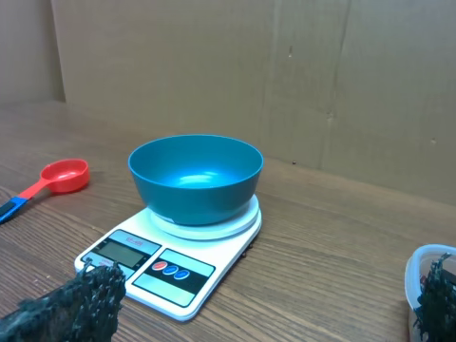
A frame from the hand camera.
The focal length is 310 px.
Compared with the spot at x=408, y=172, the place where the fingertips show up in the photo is lower.
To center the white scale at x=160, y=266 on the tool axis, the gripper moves 12 centimetres left and 16 centimetres down.
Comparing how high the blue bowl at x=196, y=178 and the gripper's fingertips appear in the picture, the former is higher.
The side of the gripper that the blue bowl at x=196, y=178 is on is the left.
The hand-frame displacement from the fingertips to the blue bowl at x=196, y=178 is 12 centimetres left, 13 centimetres down and 34 centimetres forward.
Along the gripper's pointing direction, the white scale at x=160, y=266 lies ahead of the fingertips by 18 centimetres.
